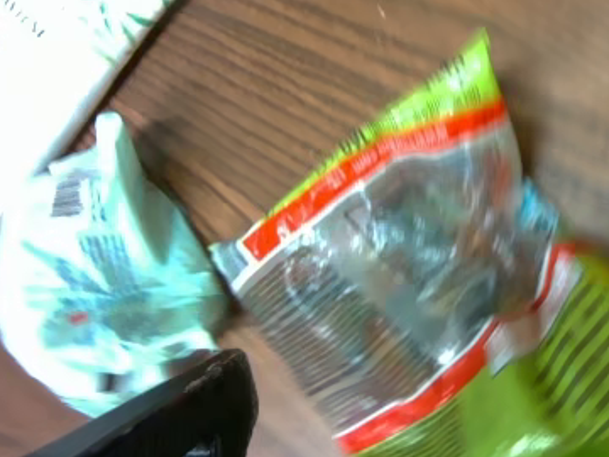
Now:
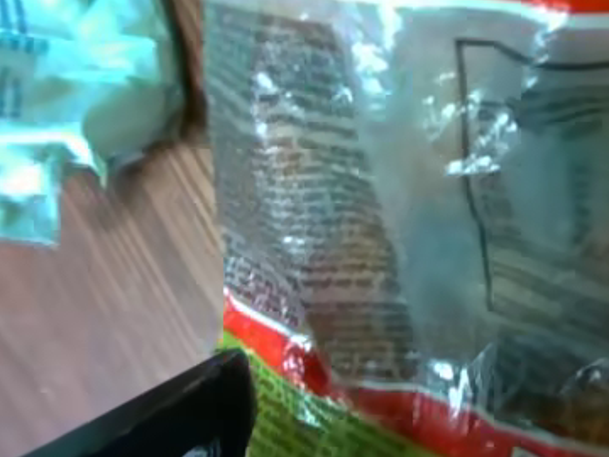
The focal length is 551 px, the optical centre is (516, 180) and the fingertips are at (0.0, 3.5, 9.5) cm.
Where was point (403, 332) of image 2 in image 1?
[416, 348]
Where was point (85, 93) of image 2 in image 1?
[181, 312]
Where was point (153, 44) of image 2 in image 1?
[207, 274]
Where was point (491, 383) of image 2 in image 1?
[464, 329]
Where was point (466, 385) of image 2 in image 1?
[457, 342]
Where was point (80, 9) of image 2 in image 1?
[161, 267]
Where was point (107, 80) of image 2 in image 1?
[188, 302]
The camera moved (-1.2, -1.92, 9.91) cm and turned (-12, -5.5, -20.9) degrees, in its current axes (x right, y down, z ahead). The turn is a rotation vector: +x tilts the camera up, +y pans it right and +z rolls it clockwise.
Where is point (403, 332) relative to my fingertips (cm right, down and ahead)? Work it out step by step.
Match in image 1: (416, 348)
Lens distortion: small
Without the rotation = (416, 348) rotated by (12, 5.5, 20.9) degrees = (441, 194)
Parallax in y = 194 - 332 = -138 px
Pixels from centre = 194 - 180 = 14 px
Depth = (focal length * move down - pixels from centre * move ahead) / parallax = (551 * (-1.92) - 14 * 9.91) / (-138) = (-1057.92 - 138.74) / (-138) = -1196.66 / (-138) = 8.7 cm
Right of the camera = (x - centre x) * depth / focal length = (403 - 516) * 8.7 / 551 = -1.8 cm
Down from the camera = (y - centre y) * depth / focal length = (332 - 180) * 8.7 / 551 = 2.4 cm
From the fingertips = (right, down, depth) - fingertips = (-1.8, 2.4, 8.7) - (0.0, 3.5, 9.5) = (-1.8, -1.1, -0.8) cm
Between the fingers? maybe
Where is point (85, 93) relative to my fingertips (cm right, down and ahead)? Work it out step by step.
Match in image 1: (181, 312)
Lens distortion: small
Without the rotation = (181, 312) rotated by (12, 5.5, 20.9) degrees = (247, 82)
Parallax in x = 247 - 85 = 162 px
Pixels from centre = 247 - 516 = -269 px
Depth = (focal length * move right - pixels from centre * move ahead) / parallax = (551 * (-1.2) - (-269) * 9.91) / 162 = (-661.2 - (-2665.79)) / 162 = 2004.59 / 162 = 12.4 cm
Right of the camera = (x - centre x) * depth / focal length = (85 - 516) * 12.4 / 551 = -9.7 cm
Down from the camera = (y - centre y) * depth / focal length = (93 - 180) * 12.4 / 551 = -2.0 cm
From the fingertips = (right, down, depth) - fingertips = (-9.7, -2.0, 12.4) - (0.0, 3.5, 9.5) = (-9.7, -5.5, 2.9) cm
Between the fingers? no
